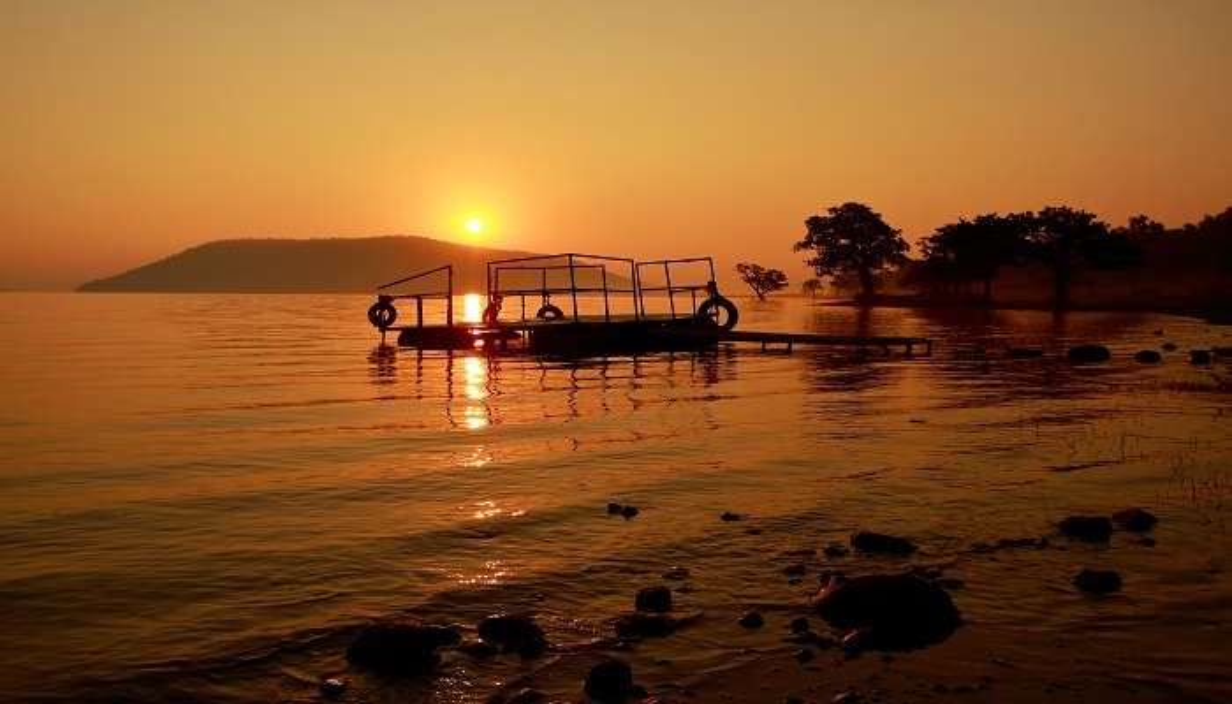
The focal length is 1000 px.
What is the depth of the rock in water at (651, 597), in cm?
808.6
